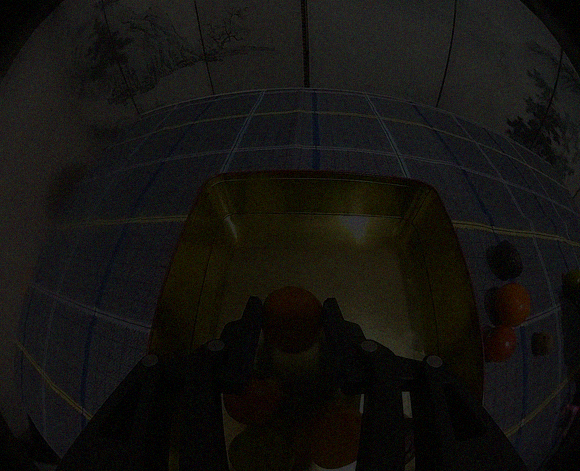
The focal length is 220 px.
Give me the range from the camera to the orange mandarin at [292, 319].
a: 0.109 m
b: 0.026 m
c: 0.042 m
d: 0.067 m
a
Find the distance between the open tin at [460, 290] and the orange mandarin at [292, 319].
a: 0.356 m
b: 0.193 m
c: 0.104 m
c
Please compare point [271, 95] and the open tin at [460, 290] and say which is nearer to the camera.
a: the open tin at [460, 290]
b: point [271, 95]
a
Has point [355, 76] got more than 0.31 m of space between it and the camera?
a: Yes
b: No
a
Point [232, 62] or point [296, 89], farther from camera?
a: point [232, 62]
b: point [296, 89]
a
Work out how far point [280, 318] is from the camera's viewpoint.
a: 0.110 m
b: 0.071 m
a
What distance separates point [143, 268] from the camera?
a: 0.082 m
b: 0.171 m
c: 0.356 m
b
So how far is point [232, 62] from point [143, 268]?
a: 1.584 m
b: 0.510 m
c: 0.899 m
c
